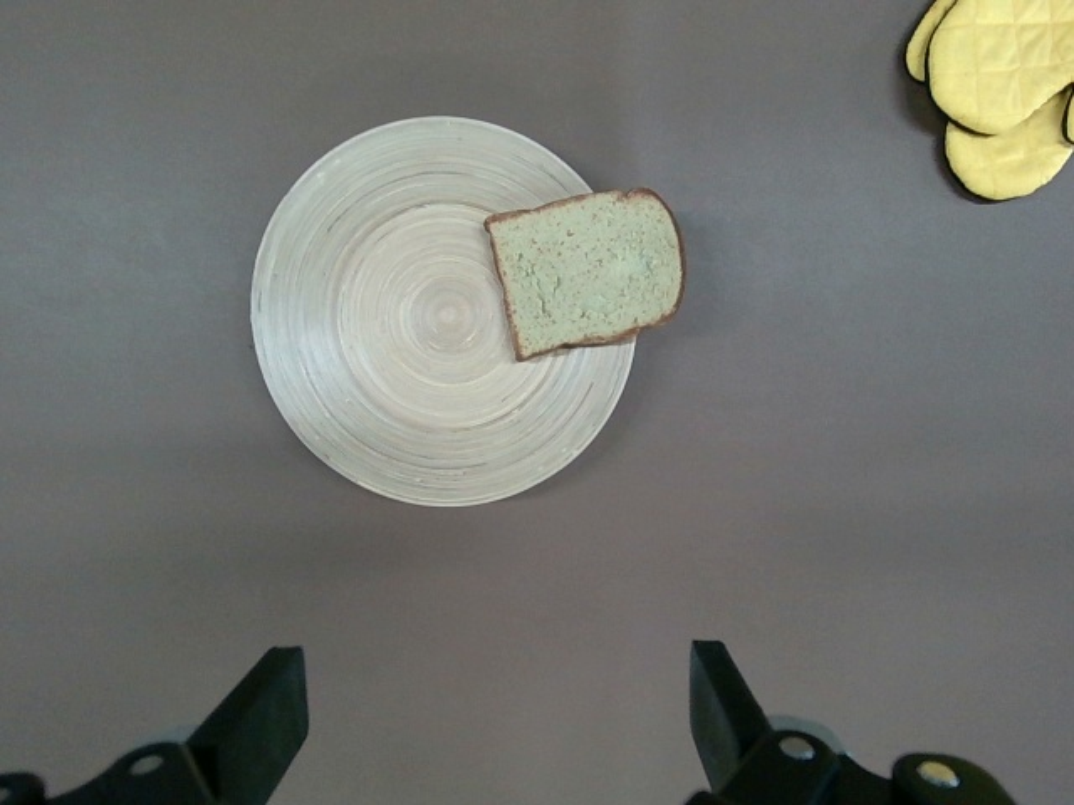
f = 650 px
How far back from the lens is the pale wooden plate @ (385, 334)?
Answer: approximately 0.535 m
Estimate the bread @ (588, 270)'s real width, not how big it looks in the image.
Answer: approximately 0.138 m
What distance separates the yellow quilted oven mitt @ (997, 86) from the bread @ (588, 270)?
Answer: approximately 0.342 m
